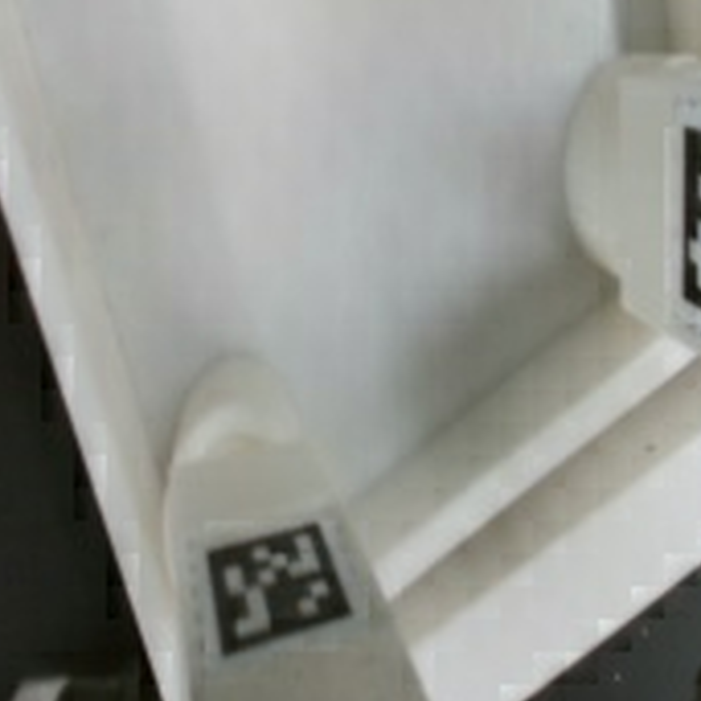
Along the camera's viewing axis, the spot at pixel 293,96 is 16.8 cm out.
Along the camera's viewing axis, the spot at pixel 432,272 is 18.0 cm out.
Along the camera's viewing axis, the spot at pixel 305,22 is 16.6 cm out.
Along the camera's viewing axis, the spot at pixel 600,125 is 17.0 cm out.
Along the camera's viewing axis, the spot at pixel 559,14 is 17.5 cm out.
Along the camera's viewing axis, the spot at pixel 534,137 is 17.9 cm out.
